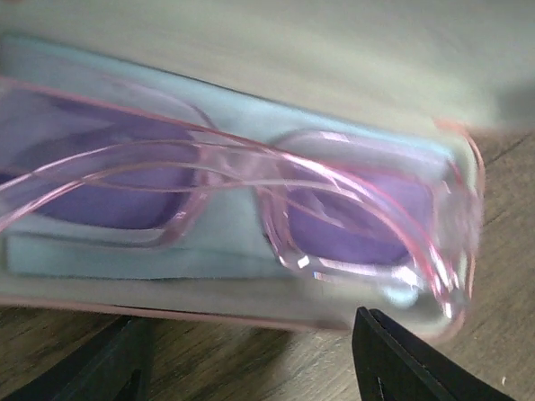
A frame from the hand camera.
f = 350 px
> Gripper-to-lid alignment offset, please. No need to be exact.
53 mm right, 56 mm up
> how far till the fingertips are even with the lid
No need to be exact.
72 mm
